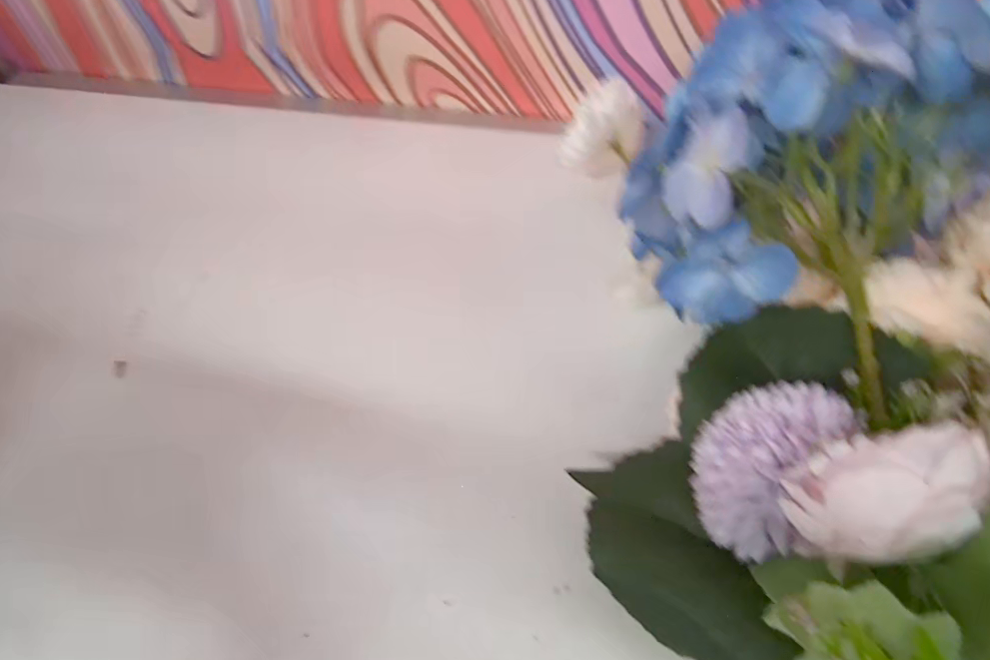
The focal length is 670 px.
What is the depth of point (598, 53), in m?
0.466
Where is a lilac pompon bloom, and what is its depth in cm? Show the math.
Pixel: (762, 483)
Opposite edges: (716, 543), (804, 383)
Size in the image = sqrt((804 - 716)^2 + (543 - 383)^2) = 183 px
Physical size: about 6.2 cm
Depth = focal length * physical size / size in the image = 670 * 6.2 / 183 = 22.7 cm
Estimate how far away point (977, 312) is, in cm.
27.1
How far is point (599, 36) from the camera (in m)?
0.458
